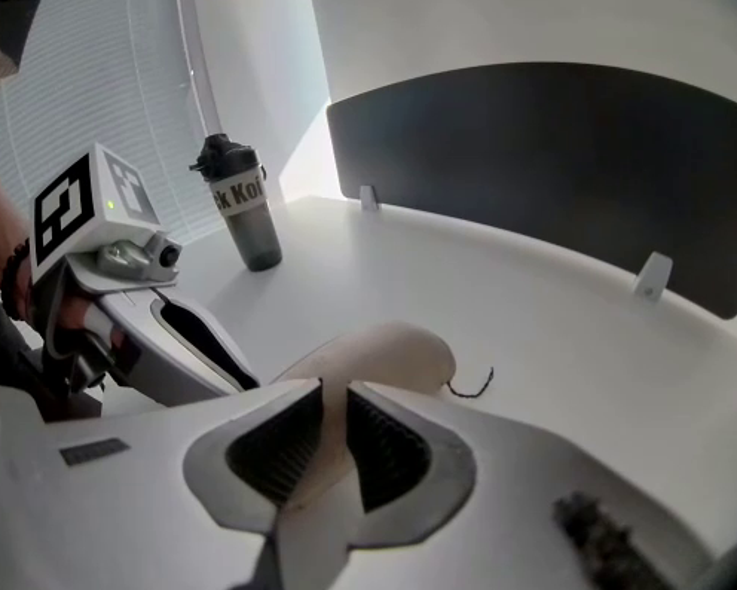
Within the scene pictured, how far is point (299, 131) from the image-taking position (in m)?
0.599

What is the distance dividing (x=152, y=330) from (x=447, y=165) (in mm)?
417

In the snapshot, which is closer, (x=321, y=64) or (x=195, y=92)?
(x=195, y=92)

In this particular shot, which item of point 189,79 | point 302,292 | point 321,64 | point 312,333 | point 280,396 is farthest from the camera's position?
point 321,64

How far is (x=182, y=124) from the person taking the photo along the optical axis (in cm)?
38.0

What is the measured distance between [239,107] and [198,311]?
674 millimetres

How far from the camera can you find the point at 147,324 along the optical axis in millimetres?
86

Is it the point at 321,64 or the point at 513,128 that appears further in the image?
the point at 321,64

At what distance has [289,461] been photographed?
83 millimetres

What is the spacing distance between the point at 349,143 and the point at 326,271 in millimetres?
331

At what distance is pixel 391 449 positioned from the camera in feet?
0.266

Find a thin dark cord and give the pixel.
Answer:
(470,396)

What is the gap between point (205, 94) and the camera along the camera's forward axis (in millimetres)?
372

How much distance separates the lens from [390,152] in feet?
1.268

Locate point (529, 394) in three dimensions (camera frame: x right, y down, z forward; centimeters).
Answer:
(12.7, 8.0, 15.5)

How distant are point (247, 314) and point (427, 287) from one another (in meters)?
0.224

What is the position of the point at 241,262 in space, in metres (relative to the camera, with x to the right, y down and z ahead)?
(-0.237, -0.058, 0.375)

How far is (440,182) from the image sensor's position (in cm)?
35.7
